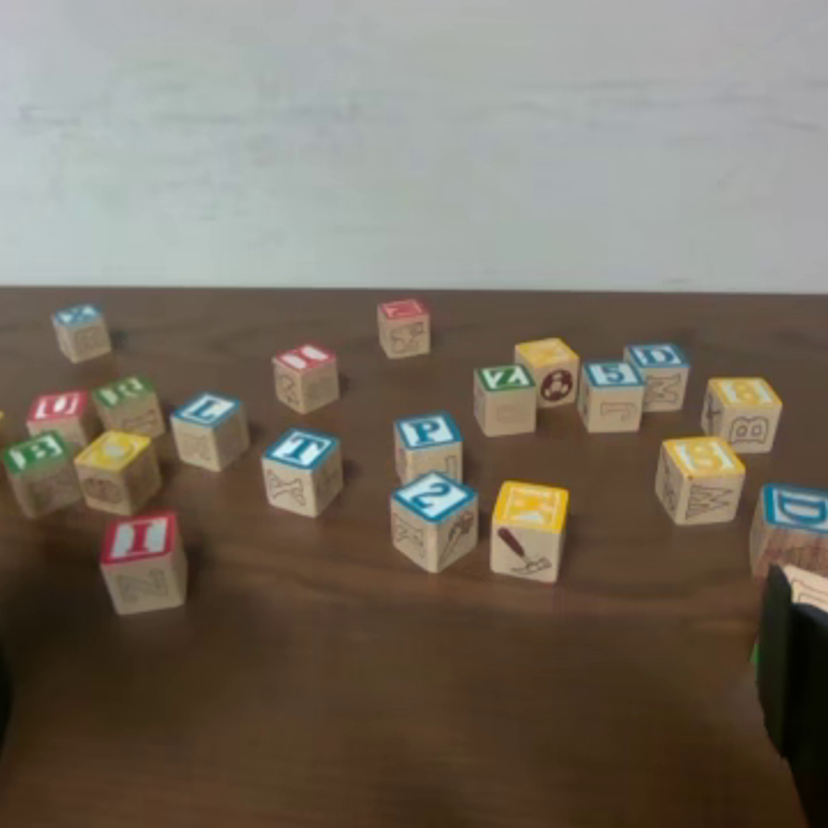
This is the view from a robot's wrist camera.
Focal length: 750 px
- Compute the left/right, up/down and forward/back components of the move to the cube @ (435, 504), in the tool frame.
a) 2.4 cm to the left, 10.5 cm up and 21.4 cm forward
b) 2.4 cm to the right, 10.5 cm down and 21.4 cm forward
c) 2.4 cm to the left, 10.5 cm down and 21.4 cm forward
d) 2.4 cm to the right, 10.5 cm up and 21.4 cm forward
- b
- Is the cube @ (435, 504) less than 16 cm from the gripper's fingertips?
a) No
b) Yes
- a
